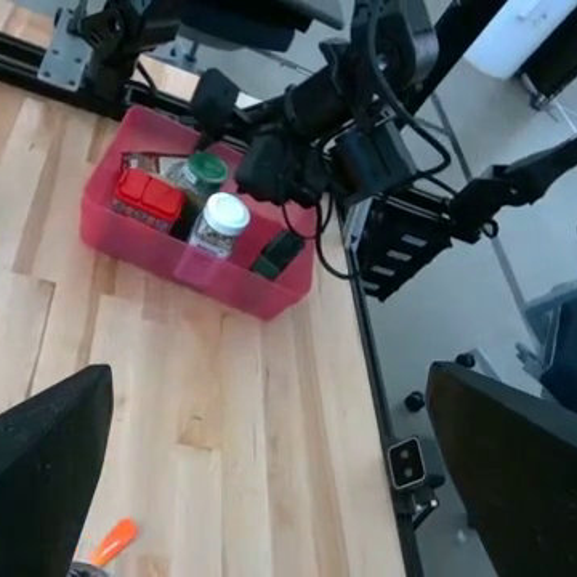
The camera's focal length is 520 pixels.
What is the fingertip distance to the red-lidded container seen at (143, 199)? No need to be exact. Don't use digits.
forty-two centimetres

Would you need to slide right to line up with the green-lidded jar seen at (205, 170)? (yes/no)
no

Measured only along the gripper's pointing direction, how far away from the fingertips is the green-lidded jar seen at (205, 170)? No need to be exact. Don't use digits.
forty-four centimetres

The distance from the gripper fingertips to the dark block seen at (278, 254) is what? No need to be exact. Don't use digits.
forty-four centimetres

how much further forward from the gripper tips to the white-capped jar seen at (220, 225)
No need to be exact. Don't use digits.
thirty-nine centimetres

